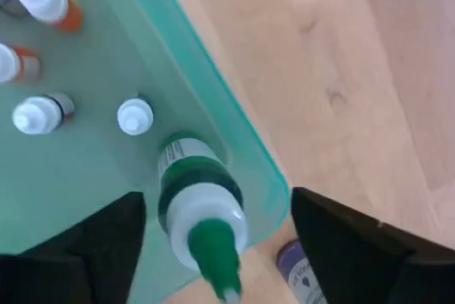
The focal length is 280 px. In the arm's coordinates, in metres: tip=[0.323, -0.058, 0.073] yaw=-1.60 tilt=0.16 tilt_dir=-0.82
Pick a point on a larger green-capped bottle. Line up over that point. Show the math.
Larger green-capped bottle: pixel (200, 196)
Going straight down, the gripper lands at: (219, 197)
Gap right in the picture ≈ -0.010 m
Gap up in the picture ≈ 0.008 m
Picture right, in the arm's axes = (cos(yaw), sin(yaw)) = (cos(-1.60), sin(-1.60)) = (-0.029, -1.000)
Picture up, in the arm's axes = (-sin(yaw), cos(yaw)) = (1.000, -0.029)
Move = gap right × picture right + gap up × picture up = -0.010 × (-0.029, -1.000) + 0.008 × (1.000, -0.029) = (0.008, 0.010) m
Target = tip + move = (0.323, -0.058) + (0.008, 0.010) = (0.331, -0.048) m
Distance to move = √(0.008² + 0.010²) = 0.013 m
Lined up before moving (within 0.02 m)? 0.013 < 0.02, so yes
